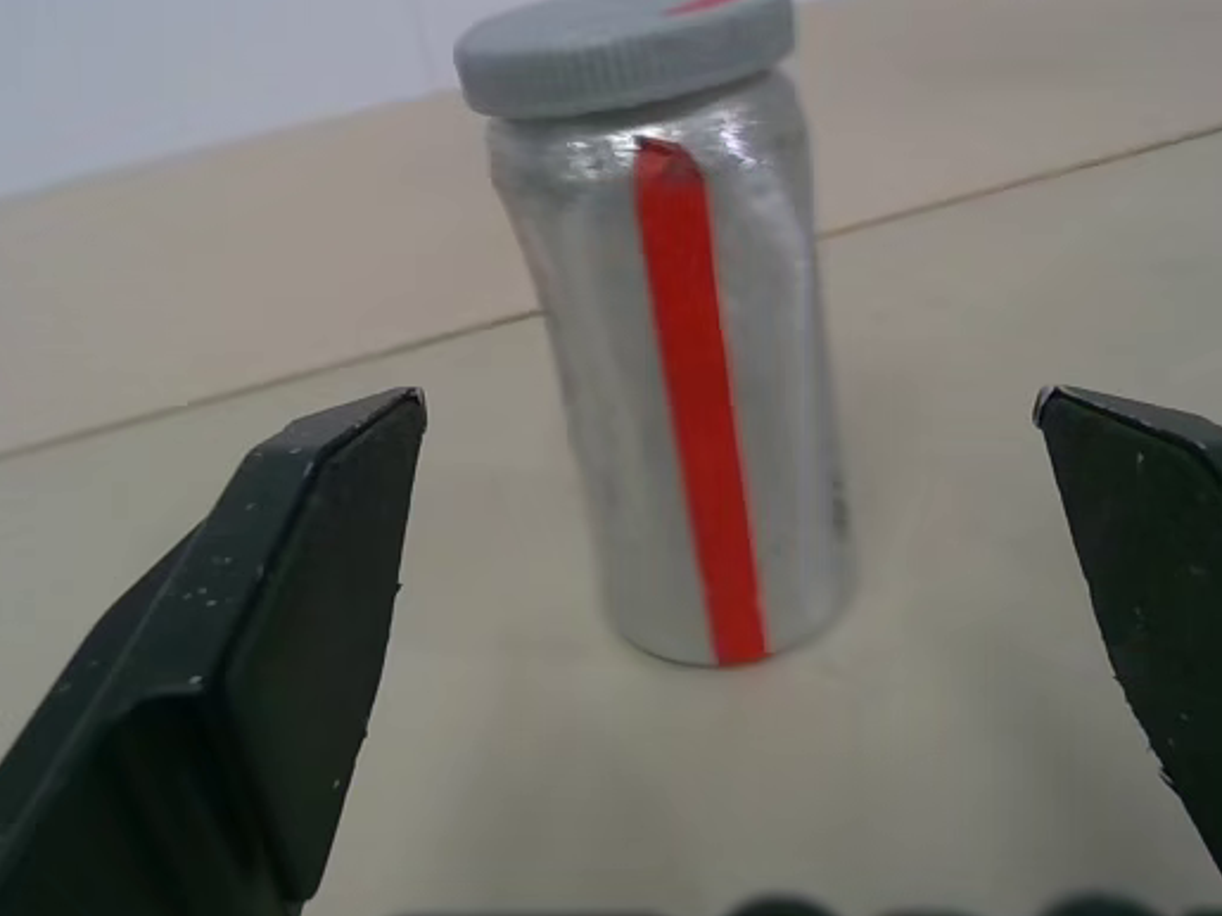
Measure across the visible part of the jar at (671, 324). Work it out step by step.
Physical span ~ 4.6 cm
Edges: (551, 339), (819, 307)
Apparent span = sqrt((819 - 551)**2 + (339 - 307)**2) = 270 px
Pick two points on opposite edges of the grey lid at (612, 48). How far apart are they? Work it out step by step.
Physical span ~ 5.2 cm
Edges: (458, 75), (795, 18)
Apparent span = sqrt((795 - 458)**2 + (75 - 18)**2) = 342 px
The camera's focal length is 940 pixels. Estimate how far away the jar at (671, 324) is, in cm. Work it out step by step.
Depth = focal length * physical span / apparent span = 940 * 4.6 / 270 = 16.0 cm
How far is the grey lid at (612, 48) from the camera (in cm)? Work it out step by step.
Depth = focal length * physical span / apparent span = 940 * 5.2 / 342 = 14.3 cm
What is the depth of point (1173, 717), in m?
0.08
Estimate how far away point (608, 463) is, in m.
0.17
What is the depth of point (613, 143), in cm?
13.5
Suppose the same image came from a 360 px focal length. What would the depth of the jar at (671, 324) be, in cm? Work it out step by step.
Depth = focal length * physical span / apparent span = 360 * 4.6 / 270 = 6.1 cm
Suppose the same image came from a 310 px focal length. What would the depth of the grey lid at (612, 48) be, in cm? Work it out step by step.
Depth = focal length * physical span / apparent span = 310 * 5.2 / 342 = 4.7 cm
